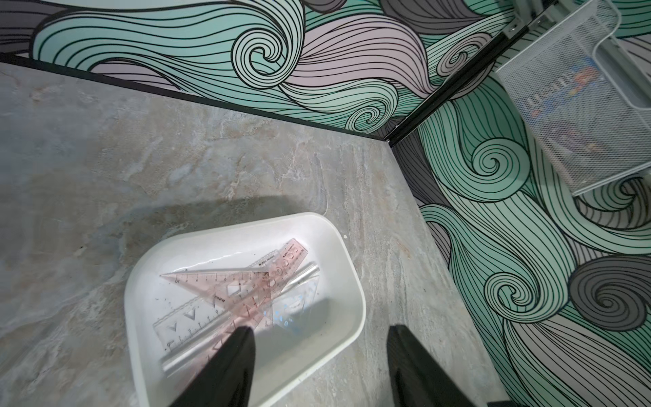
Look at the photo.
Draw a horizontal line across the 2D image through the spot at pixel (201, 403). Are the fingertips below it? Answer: no
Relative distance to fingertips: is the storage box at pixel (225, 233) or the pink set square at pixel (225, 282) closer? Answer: the storage box
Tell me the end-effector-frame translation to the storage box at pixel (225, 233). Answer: 10.5 cm left, 4.9 cm down and 14.9 cm forward
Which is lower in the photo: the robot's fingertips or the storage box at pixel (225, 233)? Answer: the robot's fingertips
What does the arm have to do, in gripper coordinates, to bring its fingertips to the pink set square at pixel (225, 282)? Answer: 11.8 cm left, 11.7 cm down and 15.1 cm forward
